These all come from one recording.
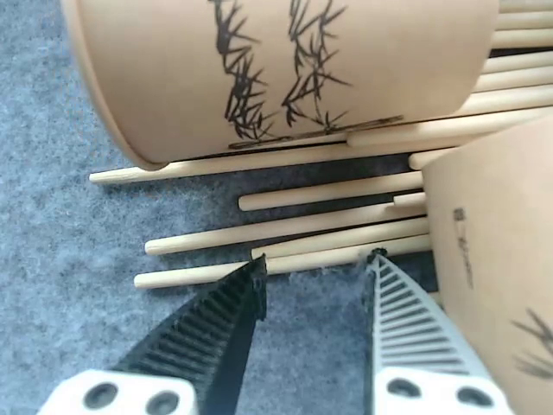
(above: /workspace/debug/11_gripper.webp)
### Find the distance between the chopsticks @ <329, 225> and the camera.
13.5 centimetres

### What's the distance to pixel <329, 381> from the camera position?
13.3 centimetres

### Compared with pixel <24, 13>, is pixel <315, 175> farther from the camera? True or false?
False

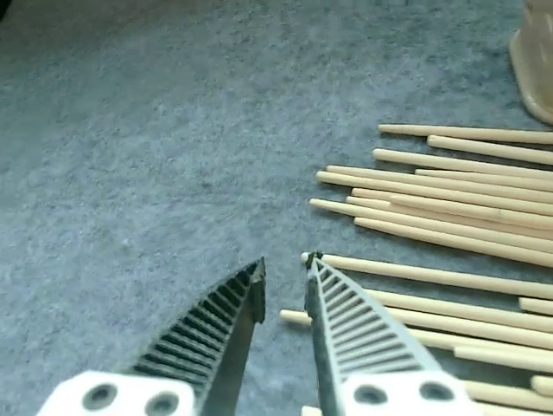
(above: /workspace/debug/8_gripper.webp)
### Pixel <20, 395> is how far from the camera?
20.8 centimetres

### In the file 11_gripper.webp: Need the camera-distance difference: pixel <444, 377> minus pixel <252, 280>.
-4.8 centimetres

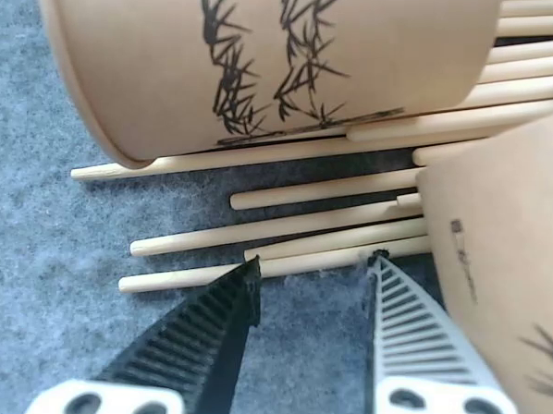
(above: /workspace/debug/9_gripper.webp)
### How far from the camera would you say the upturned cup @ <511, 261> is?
7.3 centimetres

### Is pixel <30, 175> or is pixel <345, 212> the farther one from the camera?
Pixel <30, 175>

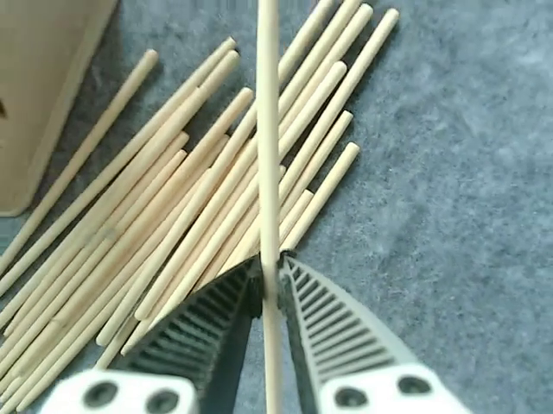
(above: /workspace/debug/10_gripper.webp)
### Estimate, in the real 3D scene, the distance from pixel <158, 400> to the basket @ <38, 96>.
16.4 centimetres

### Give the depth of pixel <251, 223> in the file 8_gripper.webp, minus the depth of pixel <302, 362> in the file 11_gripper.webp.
8.1 centimetres

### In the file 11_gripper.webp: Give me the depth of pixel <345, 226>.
13.4 centimetres

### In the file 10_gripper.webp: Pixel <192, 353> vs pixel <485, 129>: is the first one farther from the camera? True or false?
False

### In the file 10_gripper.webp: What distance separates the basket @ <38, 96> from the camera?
18.1 centimetres

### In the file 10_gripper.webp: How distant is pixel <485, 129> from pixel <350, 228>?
6.7 centimetres

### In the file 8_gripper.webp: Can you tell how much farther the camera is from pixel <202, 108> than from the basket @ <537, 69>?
9.1 centimetres

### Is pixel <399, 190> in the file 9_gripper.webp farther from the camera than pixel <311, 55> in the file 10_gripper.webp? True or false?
False

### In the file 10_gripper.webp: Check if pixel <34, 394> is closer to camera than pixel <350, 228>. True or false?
False

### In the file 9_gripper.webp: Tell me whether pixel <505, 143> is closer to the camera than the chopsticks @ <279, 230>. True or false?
True

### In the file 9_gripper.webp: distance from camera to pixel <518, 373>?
7.2 centimetres

